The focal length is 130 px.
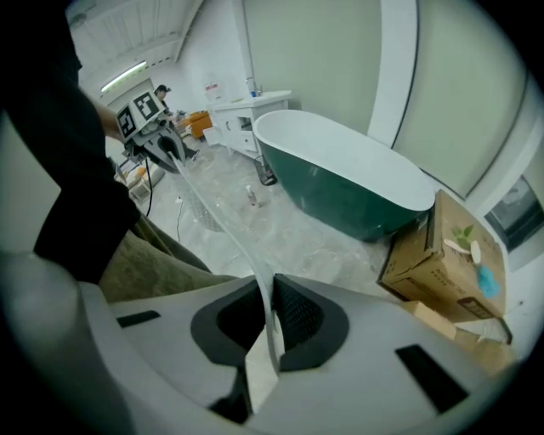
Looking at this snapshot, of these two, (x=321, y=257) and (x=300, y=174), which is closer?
(x=300, y=174)

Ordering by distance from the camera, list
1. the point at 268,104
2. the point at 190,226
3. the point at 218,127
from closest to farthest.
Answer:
the point at 268,104, the point at 190,226, the point at 218,127

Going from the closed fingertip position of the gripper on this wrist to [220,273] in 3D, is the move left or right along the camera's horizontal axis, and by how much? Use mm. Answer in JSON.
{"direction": "left", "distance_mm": 406}

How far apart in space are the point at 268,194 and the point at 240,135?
0.825 m

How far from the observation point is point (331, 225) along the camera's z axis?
1.003 m

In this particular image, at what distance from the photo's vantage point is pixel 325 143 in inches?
39.96

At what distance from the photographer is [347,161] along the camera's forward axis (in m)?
0.941

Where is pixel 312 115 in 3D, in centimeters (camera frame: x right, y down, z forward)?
(36.0, -89.3, 101.7)

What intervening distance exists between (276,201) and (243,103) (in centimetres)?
100.6

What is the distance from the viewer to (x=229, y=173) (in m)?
1.692

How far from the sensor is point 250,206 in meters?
1.280

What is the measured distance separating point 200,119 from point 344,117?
10.329 ft

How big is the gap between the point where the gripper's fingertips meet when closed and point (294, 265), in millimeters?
862

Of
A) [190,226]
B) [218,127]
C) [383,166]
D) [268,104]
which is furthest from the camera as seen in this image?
[218,127]

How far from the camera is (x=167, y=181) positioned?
1934 millimetres

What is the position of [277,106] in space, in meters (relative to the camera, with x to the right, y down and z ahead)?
(0.039, -1.073, 1.105)

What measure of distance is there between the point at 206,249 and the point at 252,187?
81.5cm

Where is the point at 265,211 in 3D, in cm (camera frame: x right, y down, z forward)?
(-7.6, 0.2, 120.9)

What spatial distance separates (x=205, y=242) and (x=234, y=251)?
0.322 m

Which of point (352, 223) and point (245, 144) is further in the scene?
point (245, 144)

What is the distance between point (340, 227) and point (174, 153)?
1.053 meters

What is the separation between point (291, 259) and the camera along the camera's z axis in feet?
3.000

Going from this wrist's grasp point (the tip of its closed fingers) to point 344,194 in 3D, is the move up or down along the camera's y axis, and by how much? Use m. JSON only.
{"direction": "up", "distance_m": 0.144}

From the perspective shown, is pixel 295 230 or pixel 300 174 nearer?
pixel 300 174

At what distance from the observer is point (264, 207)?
1.242m

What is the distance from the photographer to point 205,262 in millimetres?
983

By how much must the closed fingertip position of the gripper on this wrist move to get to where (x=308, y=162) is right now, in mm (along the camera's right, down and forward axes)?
(188, -311, 537)
